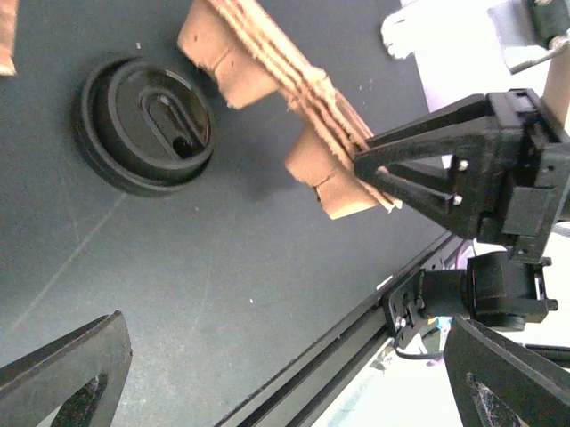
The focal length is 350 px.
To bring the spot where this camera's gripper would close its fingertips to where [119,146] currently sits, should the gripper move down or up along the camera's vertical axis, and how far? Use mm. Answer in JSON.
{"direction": "up", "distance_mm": 72}

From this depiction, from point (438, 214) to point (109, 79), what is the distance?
0.203 meters

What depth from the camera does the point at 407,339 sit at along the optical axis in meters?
0.429

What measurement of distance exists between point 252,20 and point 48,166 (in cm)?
14.3

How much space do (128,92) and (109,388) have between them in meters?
0.167

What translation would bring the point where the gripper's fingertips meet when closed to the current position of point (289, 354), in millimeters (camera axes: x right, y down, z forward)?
(3, 84, 199)

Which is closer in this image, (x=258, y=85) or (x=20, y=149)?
(x=20, y=149)

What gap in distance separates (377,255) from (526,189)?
0.276 metres

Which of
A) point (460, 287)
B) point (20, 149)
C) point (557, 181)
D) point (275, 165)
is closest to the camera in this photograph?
point (557, 181)

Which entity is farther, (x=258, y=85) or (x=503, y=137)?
(x=258, y=85)

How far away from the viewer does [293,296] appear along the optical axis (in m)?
0.310

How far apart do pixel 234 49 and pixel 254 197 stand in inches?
4.58

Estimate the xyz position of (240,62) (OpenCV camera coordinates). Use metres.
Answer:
(-0.029, -0.100, 0.227)

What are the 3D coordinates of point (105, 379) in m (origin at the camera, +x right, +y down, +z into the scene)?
(-0.044, 0.040, 0.084)

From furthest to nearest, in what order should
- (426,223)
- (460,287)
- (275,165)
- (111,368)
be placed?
(426,223), (460,287), (275,165), (111,368)

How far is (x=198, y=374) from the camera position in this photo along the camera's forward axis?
231 mm

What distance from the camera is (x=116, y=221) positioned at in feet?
0.686

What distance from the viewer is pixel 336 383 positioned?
0.334 meters

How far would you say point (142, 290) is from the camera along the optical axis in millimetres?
214

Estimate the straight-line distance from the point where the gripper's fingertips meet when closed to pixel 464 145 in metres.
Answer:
0.137

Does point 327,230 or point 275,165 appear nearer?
point 275,165

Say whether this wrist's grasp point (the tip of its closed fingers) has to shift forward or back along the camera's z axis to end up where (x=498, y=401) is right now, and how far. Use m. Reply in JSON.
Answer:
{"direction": "back", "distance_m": 0.018}

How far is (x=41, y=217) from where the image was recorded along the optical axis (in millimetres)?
181

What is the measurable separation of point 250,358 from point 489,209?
19.3 cm

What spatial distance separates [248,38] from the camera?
0.211 metres

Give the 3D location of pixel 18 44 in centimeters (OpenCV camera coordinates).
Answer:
(-14.5, -9.3, 18.7)

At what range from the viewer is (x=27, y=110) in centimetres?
18.4
